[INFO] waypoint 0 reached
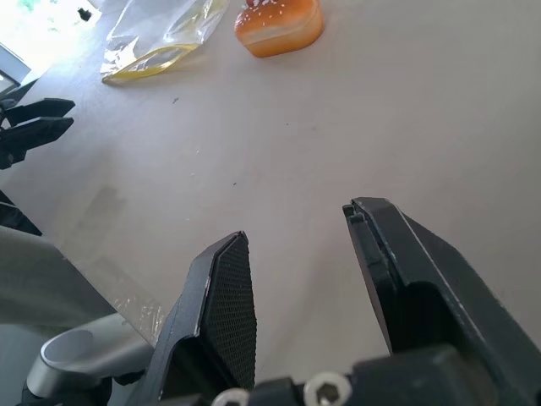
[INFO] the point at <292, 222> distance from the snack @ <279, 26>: 166 mm
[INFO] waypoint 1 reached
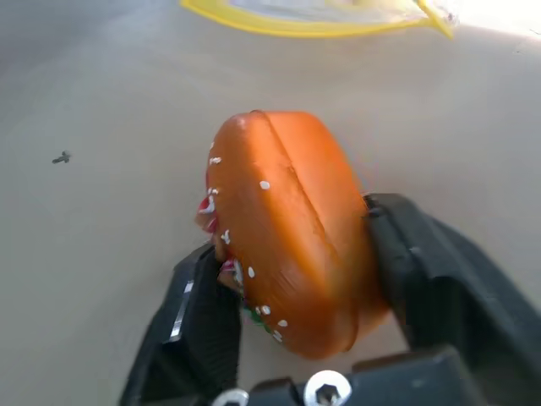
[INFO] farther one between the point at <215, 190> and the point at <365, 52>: the point at <365, 52>
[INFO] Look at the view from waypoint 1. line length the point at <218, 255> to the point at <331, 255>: 30 mm
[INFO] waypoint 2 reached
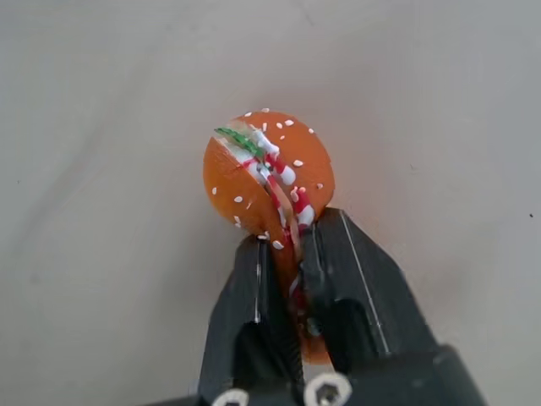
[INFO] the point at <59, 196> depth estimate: 109 mm
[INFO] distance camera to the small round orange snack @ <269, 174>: 81 mm
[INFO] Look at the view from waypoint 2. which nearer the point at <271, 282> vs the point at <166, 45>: the point at <271, 282>
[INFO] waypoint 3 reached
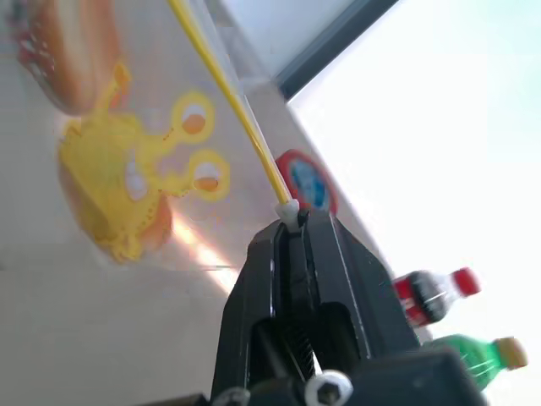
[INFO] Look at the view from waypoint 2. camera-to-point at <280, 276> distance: 80 mm
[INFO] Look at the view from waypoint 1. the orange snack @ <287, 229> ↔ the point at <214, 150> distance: 36 mm
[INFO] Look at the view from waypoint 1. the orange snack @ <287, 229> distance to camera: 74 mm
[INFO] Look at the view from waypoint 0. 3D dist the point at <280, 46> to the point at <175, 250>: 185 mm
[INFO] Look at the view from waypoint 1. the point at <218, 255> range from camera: 88 mm
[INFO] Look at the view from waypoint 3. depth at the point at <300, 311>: 65 mm
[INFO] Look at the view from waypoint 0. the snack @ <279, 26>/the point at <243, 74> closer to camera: the snack @ <279, 26>
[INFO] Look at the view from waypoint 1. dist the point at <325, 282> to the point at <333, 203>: 20 mm
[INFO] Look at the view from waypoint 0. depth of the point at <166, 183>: 266 mm
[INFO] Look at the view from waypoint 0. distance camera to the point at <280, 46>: 276 mm
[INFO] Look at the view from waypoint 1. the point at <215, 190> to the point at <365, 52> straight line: 146 mm
